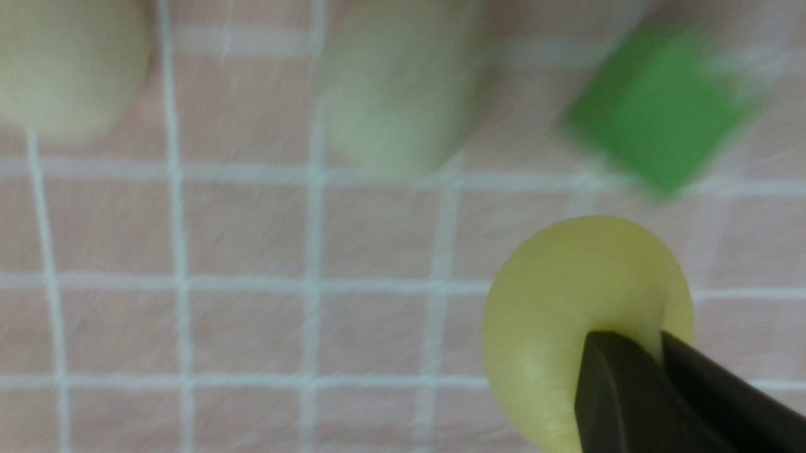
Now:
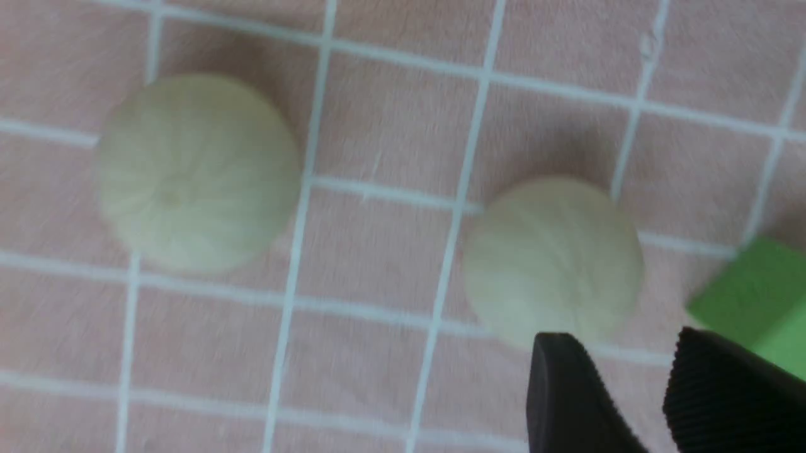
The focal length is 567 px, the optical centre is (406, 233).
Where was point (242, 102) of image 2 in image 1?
out of view
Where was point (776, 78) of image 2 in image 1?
out of view
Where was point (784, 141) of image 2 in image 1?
out of view
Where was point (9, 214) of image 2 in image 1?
out of view
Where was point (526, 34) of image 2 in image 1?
out of view
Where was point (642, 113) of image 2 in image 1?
out of view
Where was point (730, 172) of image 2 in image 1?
out of view
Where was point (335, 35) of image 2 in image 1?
out of view
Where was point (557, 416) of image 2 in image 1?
on the gripper
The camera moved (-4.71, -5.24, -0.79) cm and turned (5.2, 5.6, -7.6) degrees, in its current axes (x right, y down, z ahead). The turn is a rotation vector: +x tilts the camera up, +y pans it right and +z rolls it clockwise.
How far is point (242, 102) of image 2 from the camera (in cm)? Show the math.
Match in image 1: out of view, so can't triangulate
Estimated depth: about 16.3 cm
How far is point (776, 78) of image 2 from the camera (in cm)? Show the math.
Match in image 1: out of view, so can't triangulate
Estimated depth: about 17.8 cm
